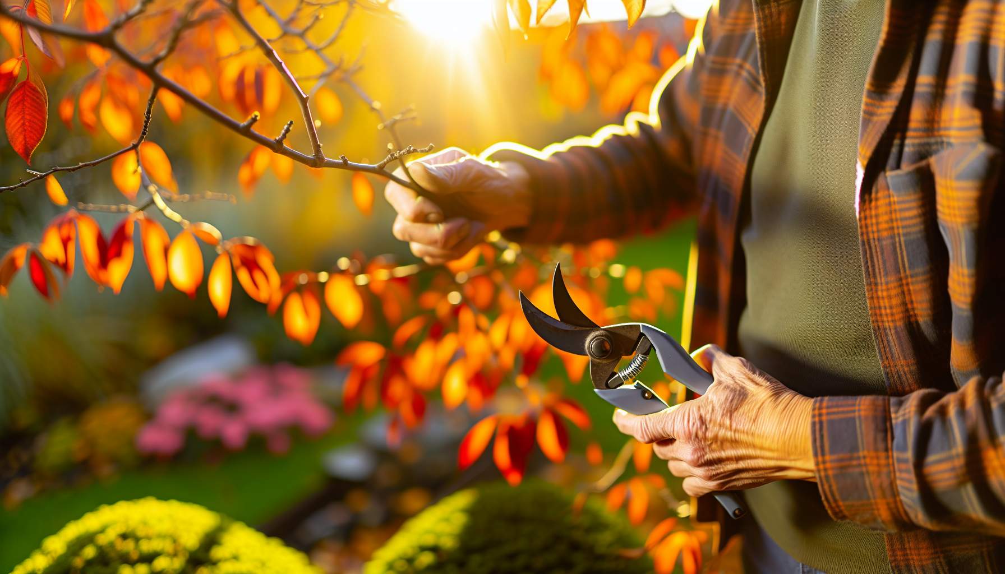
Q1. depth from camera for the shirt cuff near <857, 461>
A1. About 506 mm

